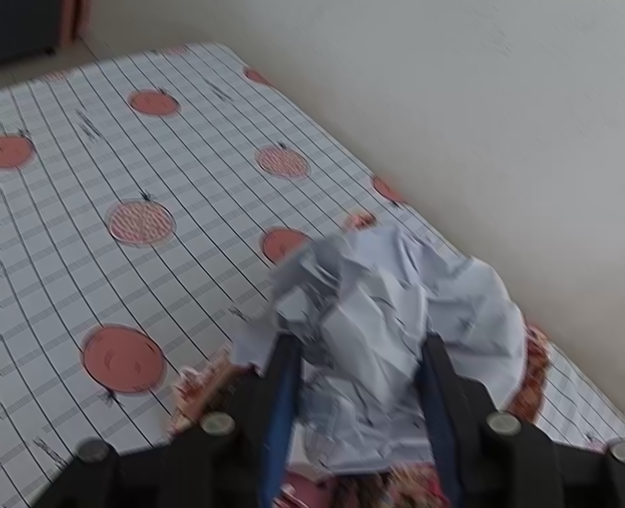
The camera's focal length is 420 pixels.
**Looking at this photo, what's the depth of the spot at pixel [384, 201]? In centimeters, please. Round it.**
57

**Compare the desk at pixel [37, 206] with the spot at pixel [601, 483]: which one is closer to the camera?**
spot at pixel [601, 483]

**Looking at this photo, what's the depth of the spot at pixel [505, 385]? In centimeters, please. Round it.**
12

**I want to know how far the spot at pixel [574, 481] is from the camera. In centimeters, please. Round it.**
6

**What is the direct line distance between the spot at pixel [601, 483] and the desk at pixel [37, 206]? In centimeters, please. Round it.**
47

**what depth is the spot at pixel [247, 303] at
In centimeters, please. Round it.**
40

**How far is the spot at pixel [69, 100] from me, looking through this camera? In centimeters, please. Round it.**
47

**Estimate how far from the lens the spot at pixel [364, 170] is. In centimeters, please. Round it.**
60

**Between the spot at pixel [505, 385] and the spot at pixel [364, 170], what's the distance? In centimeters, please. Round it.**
51

